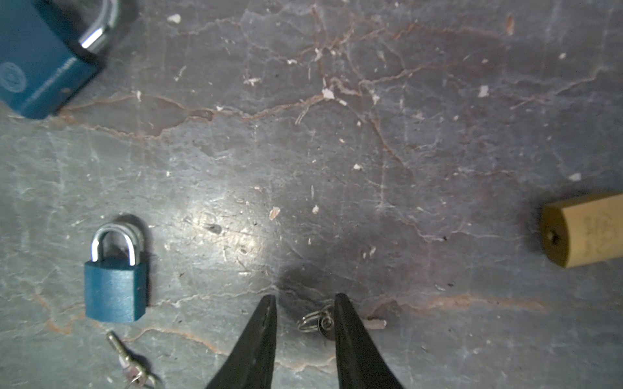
how long the small blue padlock located at (115, 277) is? About 4.3 centimetres, I think.
What distance is the small blue padlock located at (115, 277) from the camera at? The camera is 9.7 centimetres from the small blue padlock located at (115, 277).
